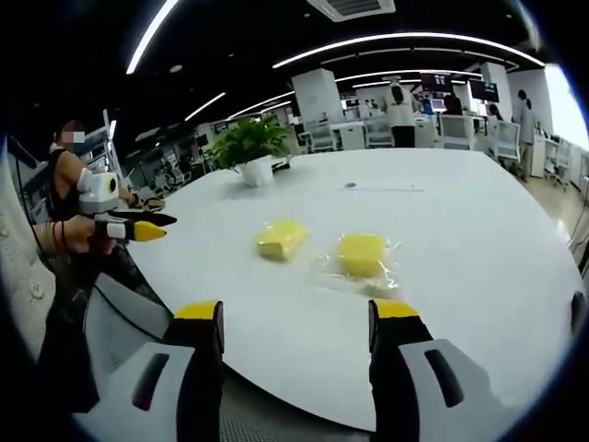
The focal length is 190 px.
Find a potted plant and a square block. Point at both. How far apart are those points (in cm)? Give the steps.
Potted plant: pixel (253, 147), depth ~ 78.3 cm
Square block: pixel (282, 238), depth ~ 37.8 cm
Offset in the image plane ~ 37.5 cm
Depth offset = 78.3 - 37.8 = 40.5 cm
Total distance = sqrt(offset in the image plane**2 + depth offset**2) = sqrt(37.5**2 + 40.5**2) = 55.2 cm
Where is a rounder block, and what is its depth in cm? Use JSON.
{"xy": [363, 254], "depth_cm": 28.6}
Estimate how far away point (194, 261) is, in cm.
45.3
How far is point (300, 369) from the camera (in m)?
0.182
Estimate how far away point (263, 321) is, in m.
0.260
